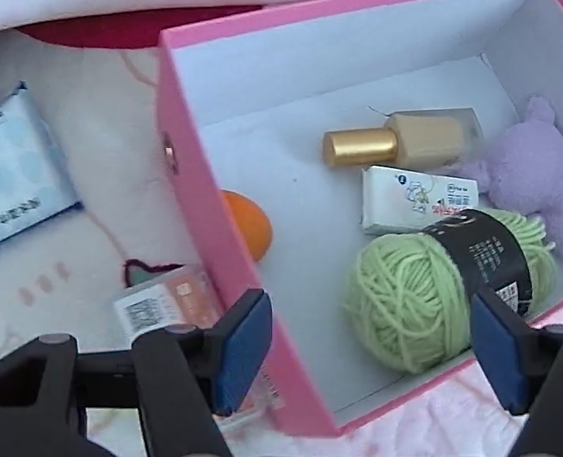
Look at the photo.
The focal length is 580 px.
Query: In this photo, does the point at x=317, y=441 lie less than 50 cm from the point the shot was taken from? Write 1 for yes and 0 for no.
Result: 1
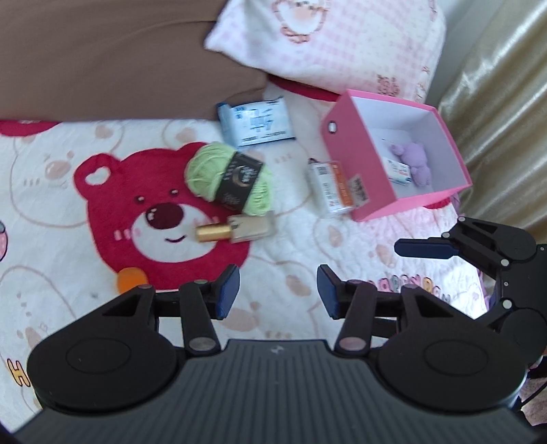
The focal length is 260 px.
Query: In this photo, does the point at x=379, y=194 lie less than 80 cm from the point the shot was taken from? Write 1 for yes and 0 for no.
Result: 1
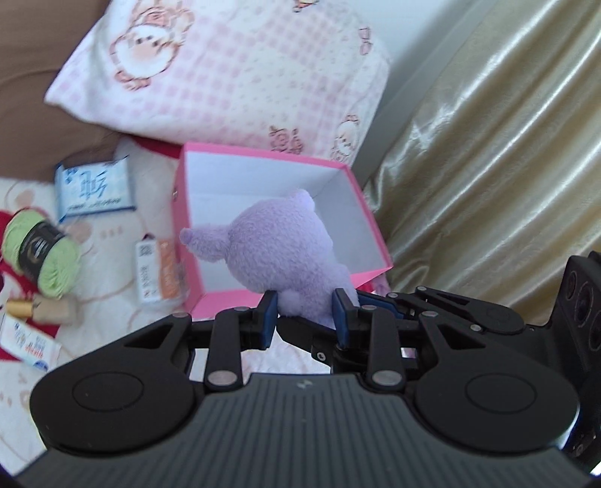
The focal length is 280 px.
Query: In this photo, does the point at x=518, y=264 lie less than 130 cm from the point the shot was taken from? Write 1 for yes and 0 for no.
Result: 1
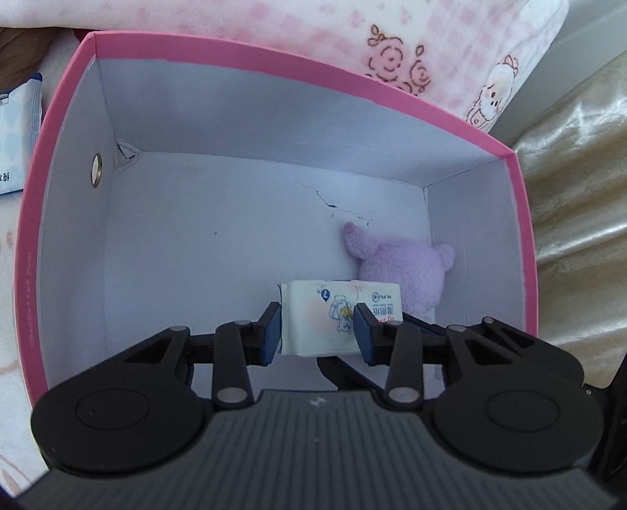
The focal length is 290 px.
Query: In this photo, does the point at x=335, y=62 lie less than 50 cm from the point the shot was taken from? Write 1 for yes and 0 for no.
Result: 1
